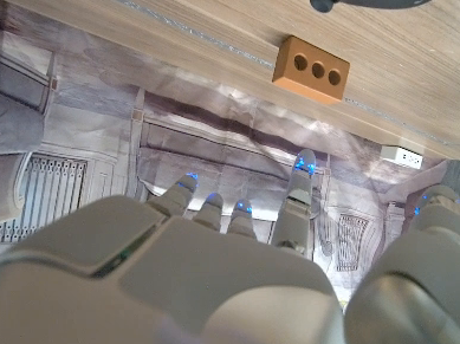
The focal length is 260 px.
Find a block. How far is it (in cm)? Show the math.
Position in the image: (310, 66)
Opposite edges: (277, 57), (346, 85)
Size in pixels = √((346 − 277)² + (85 − 57)²) = 74 px
Real size ≈ 10.6 cm
Distance from the camera = focal length × real size ÷ size in pixels = 260 × 10.6 ÷ 74 = 37.2 cm
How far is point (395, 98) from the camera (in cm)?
47.2
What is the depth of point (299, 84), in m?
0.36
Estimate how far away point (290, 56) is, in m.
0.34
